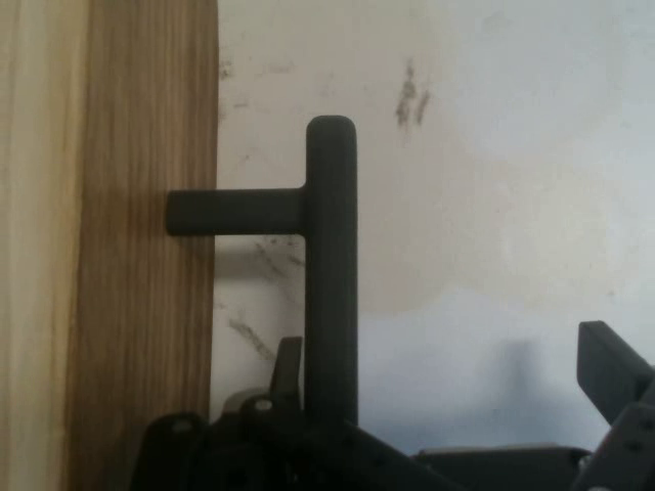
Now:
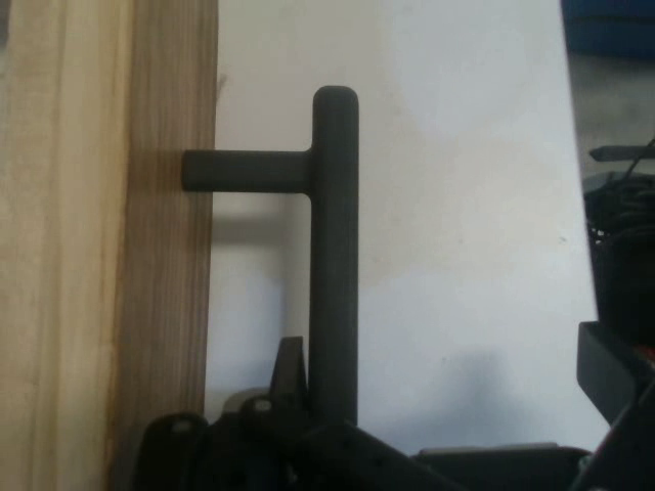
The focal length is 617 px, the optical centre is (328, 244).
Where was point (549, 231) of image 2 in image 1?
out of view
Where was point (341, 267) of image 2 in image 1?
moved
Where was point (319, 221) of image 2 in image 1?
moved
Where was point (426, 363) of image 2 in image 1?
out of view
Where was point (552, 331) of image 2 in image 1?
out of view
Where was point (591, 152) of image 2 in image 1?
out of view
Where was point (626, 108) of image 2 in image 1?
out of view
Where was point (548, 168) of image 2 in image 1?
out of view
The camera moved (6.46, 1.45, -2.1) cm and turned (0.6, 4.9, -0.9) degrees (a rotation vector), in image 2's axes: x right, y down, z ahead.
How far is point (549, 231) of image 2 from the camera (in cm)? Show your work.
Match in image 1: out of view, so can't triangulate
Depth by eye: about 26.0 cm
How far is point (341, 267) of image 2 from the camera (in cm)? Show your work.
Match in image 1: it moved, so can't triangulate
Depth by eye: about 15.8 cm
